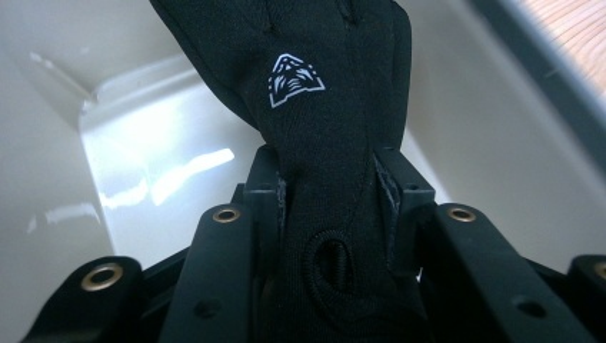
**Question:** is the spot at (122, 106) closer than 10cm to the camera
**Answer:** nope

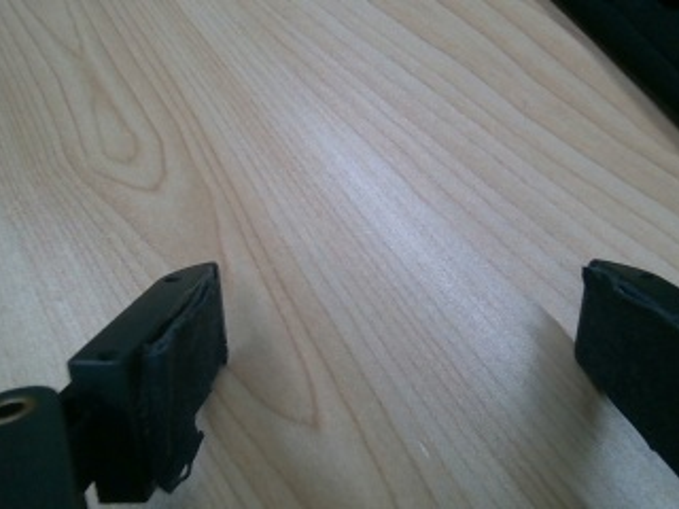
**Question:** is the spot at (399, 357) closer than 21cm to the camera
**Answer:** yep

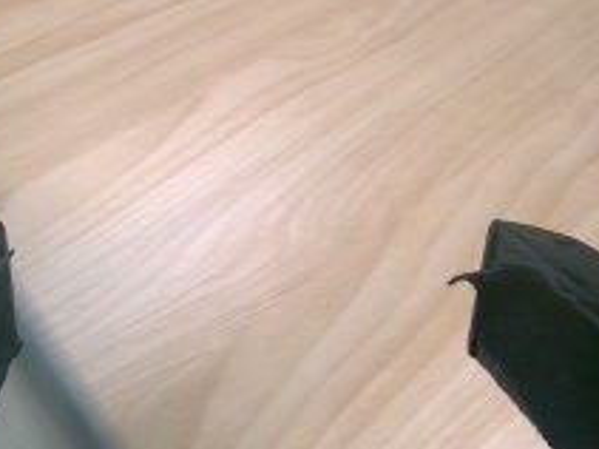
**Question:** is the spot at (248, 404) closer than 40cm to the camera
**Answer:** yep

